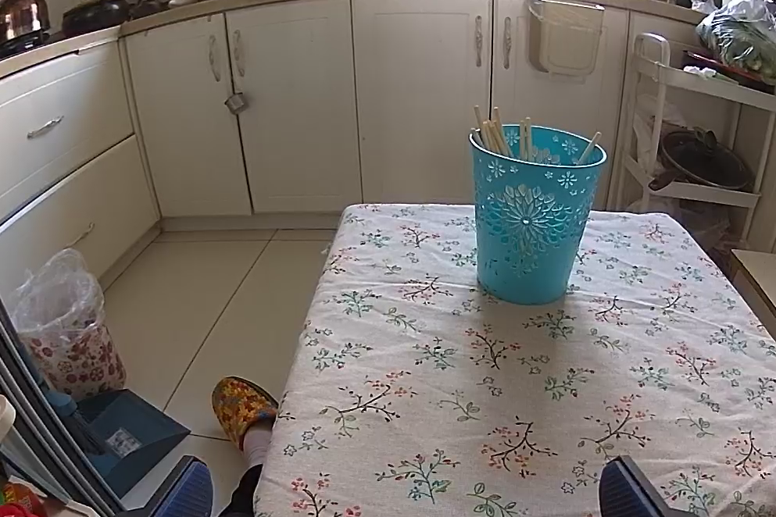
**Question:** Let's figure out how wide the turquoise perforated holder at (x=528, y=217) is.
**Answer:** 11 centimeters

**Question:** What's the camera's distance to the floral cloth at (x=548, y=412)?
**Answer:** 37 centimeters

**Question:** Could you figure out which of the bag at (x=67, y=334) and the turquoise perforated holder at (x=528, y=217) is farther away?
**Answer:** The bag

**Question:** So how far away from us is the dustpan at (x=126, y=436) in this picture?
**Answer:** 87 centimeters

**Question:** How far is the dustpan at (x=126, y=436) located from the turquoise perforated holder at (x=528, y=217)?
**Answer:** 89 centimeters

